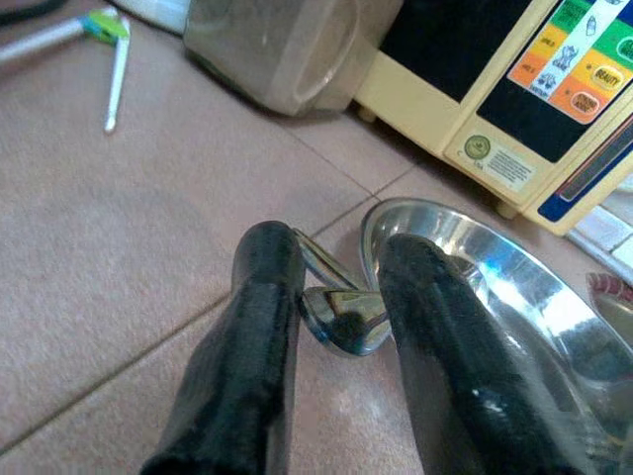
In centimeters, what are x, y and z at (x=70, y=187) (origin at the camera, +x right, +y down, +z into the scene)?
(-9.8, -2.0, 15.4)

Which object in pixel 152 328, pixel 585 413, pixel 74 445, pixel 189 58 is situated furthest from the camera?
pixel 189 58

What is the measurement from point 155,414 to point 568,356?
229 millimetres

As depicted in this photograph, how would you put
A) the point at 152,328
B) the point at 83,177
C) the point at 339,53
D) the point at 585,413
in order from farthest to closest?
the point at 339,53
the point at 585,413
the point at 83,177
the point at 152,328

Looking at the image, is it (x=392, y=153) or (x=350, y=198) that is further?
(x=392, y=153)

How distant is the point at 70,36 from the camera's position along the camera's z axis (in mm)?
223

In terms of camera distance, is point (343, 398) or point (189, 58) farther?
point (189, 58)

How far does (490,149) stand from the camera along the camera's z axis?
0.310m

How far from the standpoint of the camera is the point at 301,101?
26.7cm

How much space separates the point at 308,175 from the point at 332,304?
0.521ft

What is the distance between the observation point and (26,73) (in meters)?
0.190

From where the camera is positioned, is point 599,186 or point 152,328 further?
point 599,186

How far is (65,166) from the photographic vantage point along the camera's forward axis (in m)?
0.161

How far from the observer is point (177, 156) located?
0.653ft

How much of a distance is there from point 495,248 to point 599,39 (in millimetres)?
156

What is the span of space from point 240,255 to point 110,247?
0.241 ft

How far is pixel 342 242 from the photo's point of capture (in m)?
0.213

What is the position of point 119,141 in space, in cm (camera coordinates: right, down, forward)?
(-9.6, -4.6, 18.7)

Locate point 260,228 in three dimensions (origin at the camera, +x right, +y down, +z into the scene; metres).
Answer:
(-0.015, -0.002, 0.102)

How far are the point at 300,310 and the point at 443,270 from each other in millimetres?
31

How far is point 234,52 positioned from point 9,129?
14.5 cm

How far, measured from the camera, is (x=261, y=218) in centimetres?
19.6

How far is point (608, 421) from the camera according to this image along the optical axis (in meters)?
0.195
